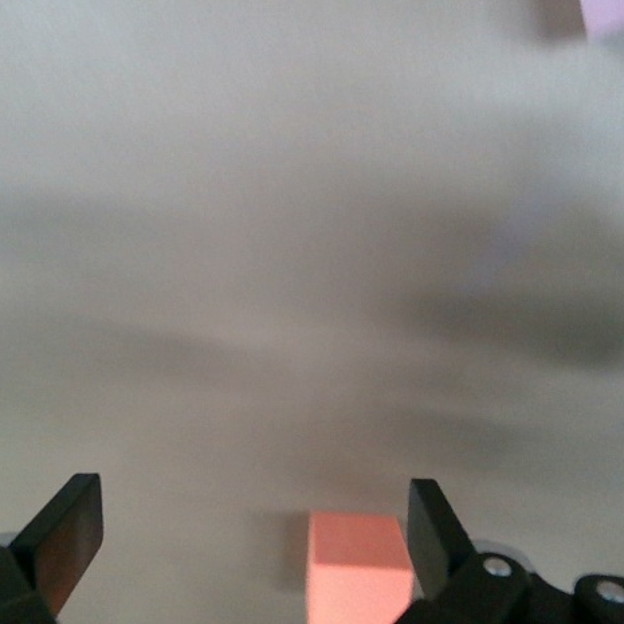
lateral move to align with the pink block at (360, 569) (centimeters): right 5.3
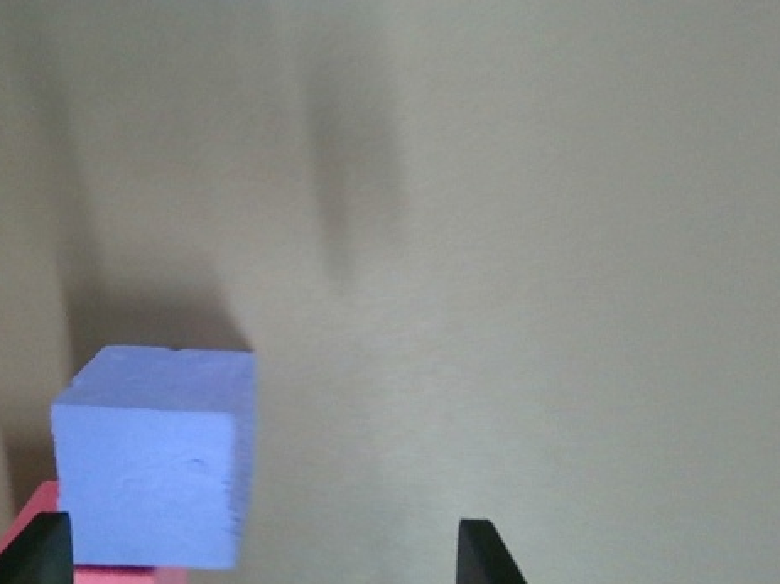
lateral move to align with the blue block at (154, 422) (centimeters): left 3.4
